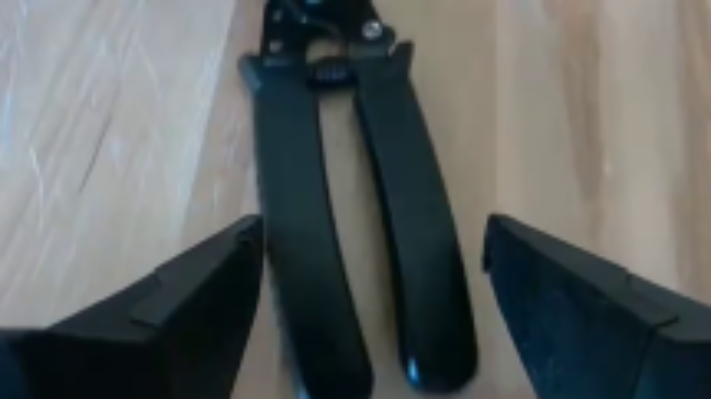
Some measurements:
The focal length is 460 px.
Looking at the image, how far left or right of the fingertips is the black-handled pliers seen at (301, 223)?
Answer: Left: 1.9 cm
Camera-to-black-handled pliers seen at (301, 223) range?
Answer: 11.4 cm
